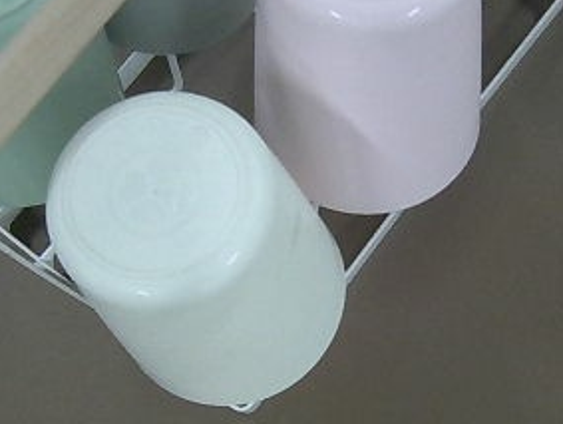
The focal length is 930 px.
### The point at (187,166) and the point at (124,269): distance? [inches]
approximately 1.1 inches

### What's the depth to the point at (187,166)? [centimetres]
approximately 22.6 centimetres

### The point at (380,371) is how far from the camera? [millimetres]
approximately 366 millimetres

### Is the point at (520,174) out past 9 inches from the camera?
yes

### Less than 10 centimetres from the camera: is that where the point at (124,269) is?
no

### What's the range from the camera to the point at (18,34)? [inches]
approximately 8.9 inches

